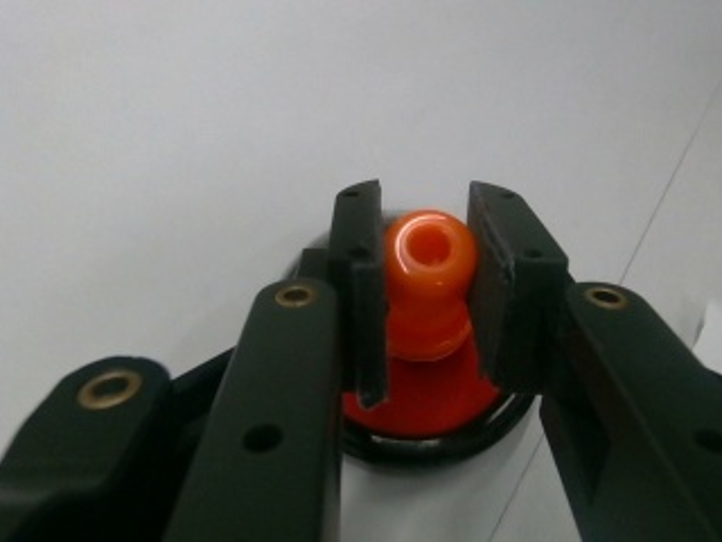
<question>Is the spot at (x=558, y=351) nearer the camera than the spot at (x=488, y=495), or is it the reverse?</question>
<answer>Of the spot at (x=558, y=351) and the spot at (x=488, y=495), the shallower in depth is the spot at (x=558, y=351).</answer>
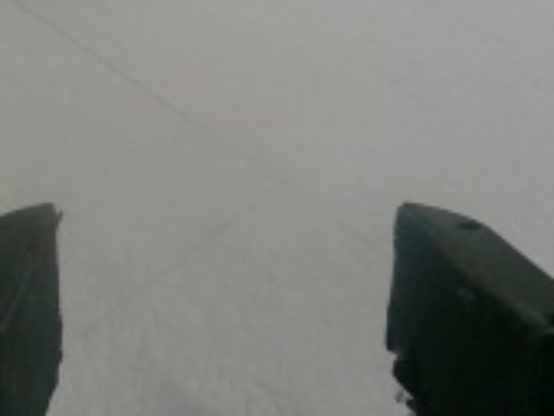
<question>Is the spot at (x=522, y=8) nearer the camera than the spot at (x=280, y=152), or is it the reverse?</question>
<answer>Of the spot at (x=522, y=8) and the spot at (x=280, y=152), the shallower in depth is the spot at (x=280, y=152).</answer>
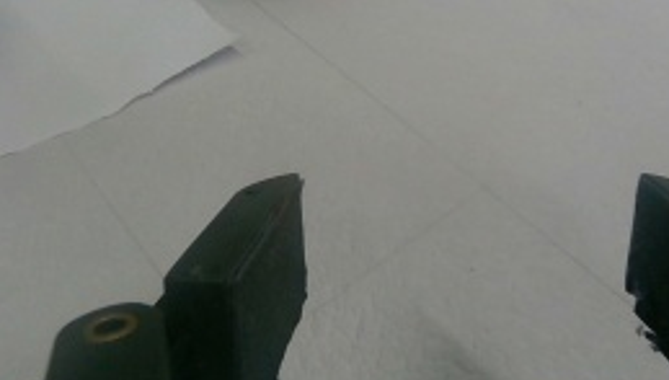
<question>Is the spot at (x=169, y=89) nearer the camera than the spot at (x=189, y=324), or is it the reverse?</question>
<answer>Of the spot at (x=169, y=89) and the spot at (x=189, y=324), the shallower in depth is the spot at (x=189, y=324).</answer>
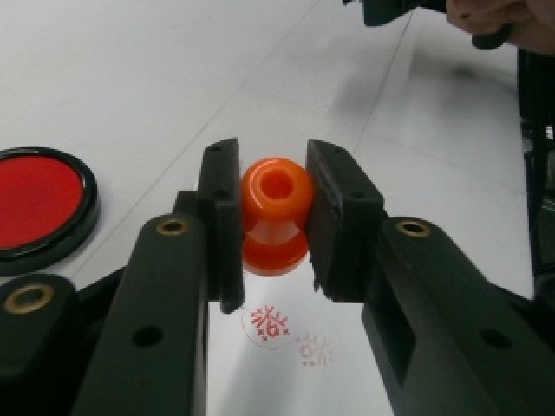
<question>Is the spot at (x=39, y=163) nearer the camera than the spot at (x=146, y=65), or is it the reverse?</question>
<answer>Of the spot at (x=39, y=163) and the spot at (x=146, y=65), the shallower in depth is the spot at (x=39, y=163).</answer>
